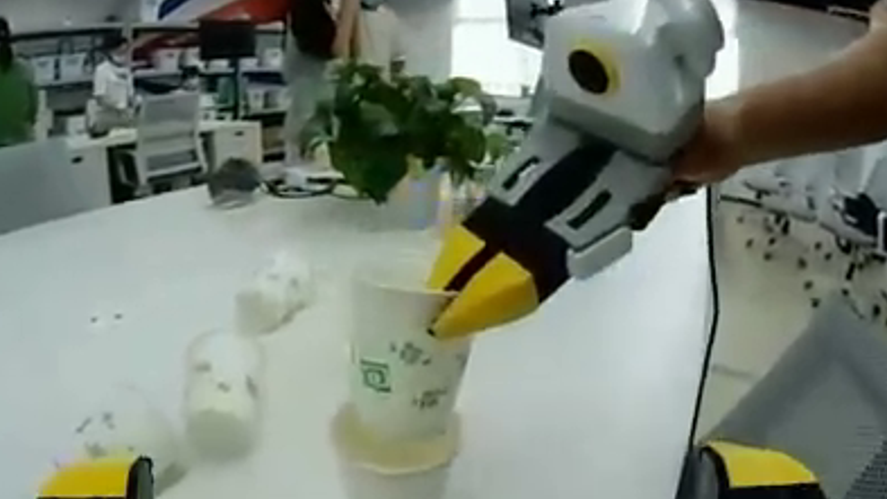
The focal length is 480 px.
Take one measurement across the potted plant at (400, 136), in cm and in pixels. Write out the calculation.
True span ≈ 33.5 cm
Endpoints: (309, 124), (486, 149)
Apparent span = √((486 - 309)² + (149 - 124)²) = 179 px
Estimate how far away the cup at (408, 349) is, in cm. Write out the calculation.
True span ≈ 5.8 cm
Endpoints: (350, 349), (468, 349)
Apparent span = 468 - 350 = 118 px
Depth = focal length × true span / apparent span = 480 × 5.8 / 118 = 23.6 cm
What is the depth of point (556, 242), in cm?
20.8
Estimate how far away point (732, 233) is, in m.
3.856
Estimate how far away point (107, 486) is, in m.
0.076
